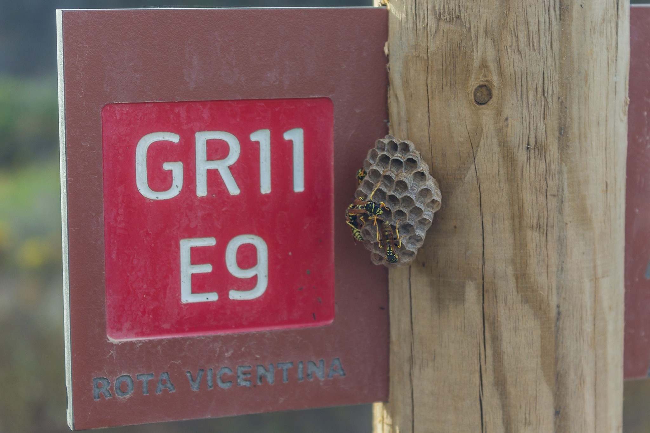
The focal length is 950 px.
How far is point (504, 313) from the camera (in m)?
0.378
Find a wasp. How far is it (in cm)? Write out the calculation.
Position in the image: (367, 207)
Edge pixels: (346, 211), (385, 205)
Apparent size = √((385 - 346)² + (211 - 205)²) = 39 px
Actual size ≈ 1.6 cm
Distance = focal length · actual size / apparent size = 950 · 1.6 / 39 = 39.0 cm
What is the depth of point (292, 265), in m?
0.408
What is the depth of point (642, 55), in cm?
43.1
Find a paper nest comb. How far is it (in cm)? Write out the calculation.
Position in the image: (398, 197)
Edge pixels: (394, 137), (402, 265)
Apparent size = √((402 - 394)² + (265 - 137)²) = 128 px
Actual size ≈ 5.1 cm
Distance = focal length · actual size / apparent size = 950 · 5.1 / 128 = 37.9 cm
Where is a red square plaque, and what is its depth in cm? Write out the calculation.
Position in the image: (218, 217)
Edge pixels: (142, 337), (288, 100)
Apparent size = √((288 - 142)² + (337 - 100)²) = 278 px
Actual size ≈ 11.8 cm
Distance = focal length · actual size / apparent size = 950 · 11.8 / 278 = 40.3 cm
